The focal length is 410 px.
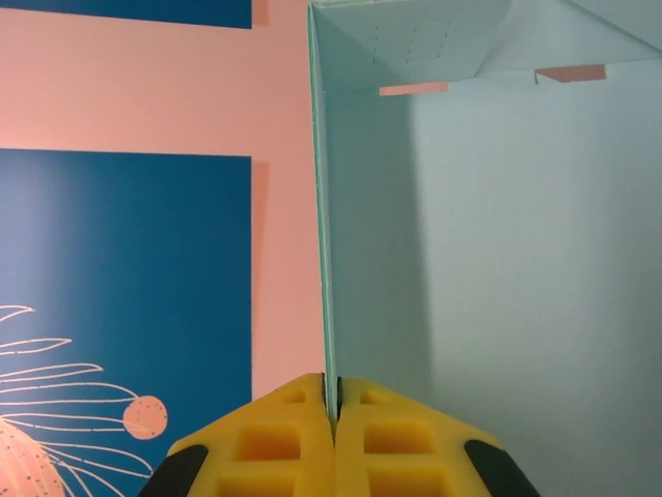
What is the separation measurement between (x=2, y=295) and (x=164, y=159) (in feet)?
0.567

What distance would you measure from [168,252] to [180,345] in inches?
3.21

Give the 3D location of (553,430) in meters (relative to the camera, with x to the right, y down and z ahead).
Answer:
(0.062, 0.051, 0.113)

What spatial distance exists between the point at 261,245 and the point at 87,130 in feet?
0.596

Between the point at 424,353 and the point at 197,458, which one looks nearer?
the point at 197,458

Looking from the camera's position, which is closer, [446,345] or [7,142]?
[446,345]

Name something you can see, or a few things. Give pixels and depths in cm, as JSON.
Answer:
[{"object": "blue flower-print wall panel", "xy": [125, 291], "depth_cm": 34.8}, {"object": "paper box", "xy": [497, 269], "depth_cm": 11.9}]

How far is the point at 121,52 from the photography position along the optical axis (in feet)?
1.193

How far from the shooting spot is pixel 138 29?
36.8 cm

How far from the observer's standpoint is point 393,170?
0.127m

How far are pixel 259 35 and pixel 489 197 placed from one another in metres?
0.341

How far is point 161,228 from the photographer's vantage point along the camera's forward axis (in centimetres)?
35.6

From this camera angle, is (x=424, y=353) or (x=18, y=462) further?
(x=18, y=462)

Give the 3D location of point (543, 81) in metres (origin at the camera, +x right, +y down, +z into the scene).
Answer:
(0.068, -0.053, 0.128)

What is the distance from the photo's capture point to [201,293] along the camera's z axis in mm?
357

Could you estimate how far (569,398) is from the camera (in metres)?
0.114

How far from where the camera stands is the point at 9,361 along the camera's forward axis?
329 mm

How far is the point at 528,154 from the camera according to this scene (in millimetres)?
125
